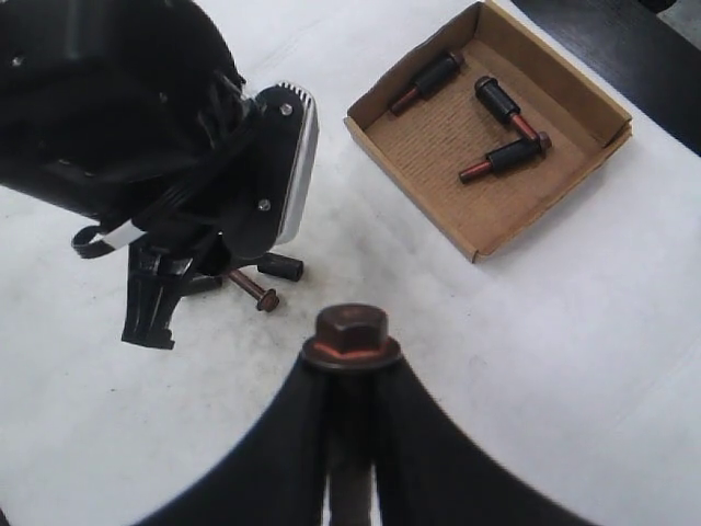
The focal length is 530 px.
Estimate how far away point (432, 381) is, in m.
0.407
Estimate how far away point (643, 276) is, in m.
0.404
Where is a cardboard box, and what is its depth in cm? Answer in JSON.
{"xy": [422, 147], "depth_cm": 45.3}
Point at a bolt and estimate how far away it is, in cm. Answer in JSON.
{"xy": [266, 298], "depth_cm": 42.3}
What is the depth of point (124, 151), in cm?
19.3
